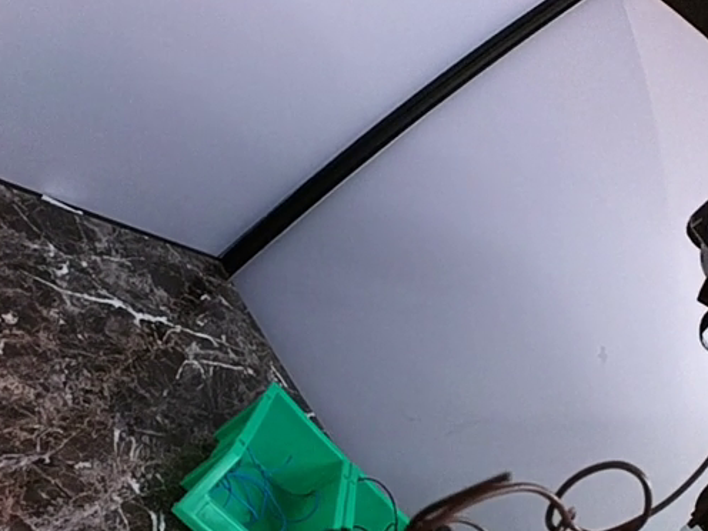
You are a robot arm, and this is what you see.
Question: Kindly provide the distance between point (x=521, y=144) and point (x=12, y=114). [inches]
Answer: 28.2

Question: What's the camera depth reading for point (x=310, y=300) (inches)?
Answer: 32.6

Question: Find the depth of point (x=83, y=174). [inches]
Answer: 20.5

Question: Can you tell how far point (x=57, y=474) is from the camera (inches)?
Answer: 10.7

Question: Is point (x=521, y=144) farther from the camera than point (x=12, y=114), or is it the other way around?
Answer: point (x=521, y=144)

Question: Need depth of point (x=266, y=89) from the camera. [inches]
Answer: 23.9

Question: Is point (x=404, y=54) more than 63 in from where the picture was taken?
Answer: No.

